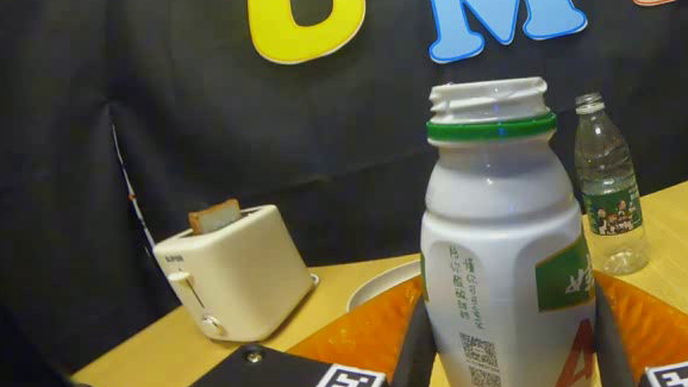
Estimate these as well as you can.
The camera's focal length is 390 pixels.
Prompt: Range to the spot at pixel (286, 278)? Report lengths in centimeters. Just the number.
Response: 43.0

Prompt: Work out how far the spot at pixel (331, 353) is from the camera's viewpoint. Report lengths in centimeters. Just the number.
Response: 10.1

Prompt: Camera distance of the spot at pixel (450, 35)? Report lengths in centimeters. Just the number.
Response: 64.1

